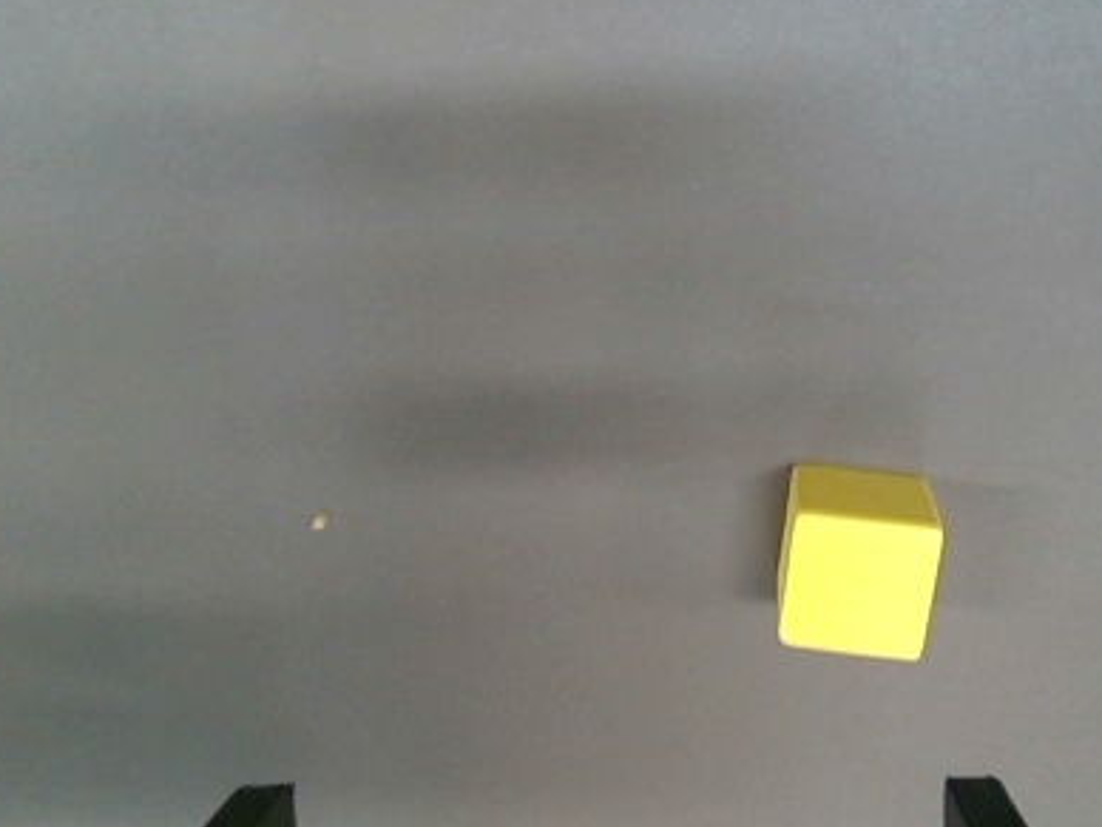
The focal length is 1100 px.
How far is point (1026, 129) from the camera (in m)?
0.369
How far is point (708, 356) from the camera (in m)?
0.401
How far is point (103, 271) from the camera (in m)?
0.404
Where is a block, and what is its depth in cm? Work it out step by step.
Location: (859, 561)
Opposite edges: (850, 655), (870, 469)
Size in the image = sqrt((870 - 850)^2 + (655 - 469)^2) = 187 px
True size: about 6.8 cm
Depth = focal length * true size / size in the image = 1100 * 6.8 / 187 = 40.0 cm
